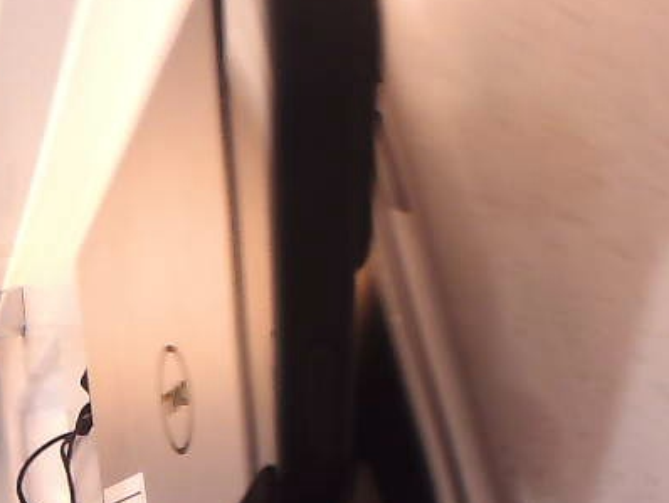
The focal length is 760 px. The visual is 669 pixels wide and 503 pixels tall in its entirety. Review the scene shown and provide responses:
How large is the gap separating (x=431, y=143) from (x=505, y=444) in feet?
0.22

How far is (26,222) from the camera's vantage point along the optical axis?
0.77 meters

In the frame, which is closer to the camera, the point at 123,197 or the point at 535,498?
the point at 535,498

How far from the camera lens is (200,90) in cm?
24.6

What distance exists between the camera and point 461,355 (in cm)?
16.8

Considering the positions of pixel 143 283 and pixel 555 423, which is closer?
pixel 555 423

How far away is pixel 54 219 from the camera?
0.64m

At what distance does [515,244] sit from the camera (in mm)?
153

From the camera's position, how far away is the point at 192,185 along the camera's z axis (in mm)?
262

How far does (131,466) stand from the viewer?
0.36 m

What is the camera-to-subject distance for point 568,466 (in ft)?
0.48

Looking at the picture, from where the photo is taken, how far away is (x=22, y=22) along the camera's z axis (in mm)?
502

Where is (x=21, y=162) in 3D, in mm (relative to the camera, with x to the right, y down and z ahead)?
(-274, -79, 691)

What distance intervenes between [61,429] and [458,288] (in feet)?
1.88

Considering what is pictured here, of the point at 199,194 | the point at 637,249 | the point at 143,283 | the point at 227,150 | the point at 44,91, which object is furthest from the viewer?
the point at 44,91

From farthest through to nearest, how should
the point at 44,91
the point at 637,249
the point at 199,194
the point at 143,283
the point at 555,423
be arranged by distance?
the point at 44,91 > the point at 143,283 > the point at 199,194 > the point at 555,423 > the point at 637,249

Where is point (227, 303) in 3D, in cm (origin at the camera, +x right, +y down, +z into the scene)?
(-3.3, 1.6, 24.1)

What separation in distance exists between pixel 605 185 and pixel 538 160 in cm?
1.7

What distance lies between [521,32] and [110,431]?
1.044ft

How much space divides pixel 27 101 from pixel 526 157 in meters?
0.53

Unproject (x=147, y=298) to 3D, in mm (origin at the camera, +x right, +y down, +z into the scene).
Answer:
(-76, 19, 322)

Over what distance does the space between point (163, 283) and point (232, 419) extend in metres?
0.08

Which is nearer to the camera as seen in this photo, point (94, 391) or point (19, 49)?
point (94, 391)
